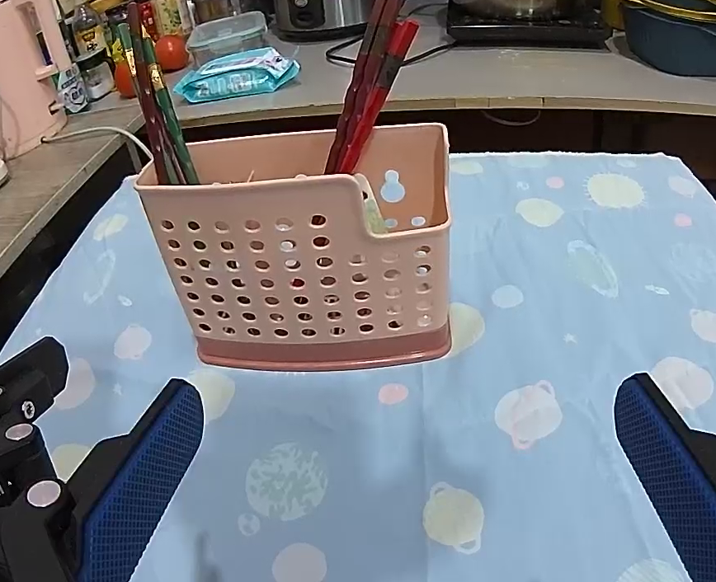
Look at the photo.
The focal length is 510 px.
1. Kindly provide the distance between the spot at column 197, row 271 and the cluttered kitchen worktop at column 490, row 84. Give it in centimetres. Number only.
50.6
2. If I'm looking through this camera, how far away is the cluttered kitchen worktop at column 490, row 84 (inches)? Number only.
25.1
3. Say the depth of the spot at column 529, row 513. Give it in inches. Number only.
10.0
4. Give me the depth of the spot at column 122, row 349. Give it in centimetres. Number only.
38.2
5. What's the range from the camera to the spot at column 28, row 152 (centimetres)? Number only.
65.4
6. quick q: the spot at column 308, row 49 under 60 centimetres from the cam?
no
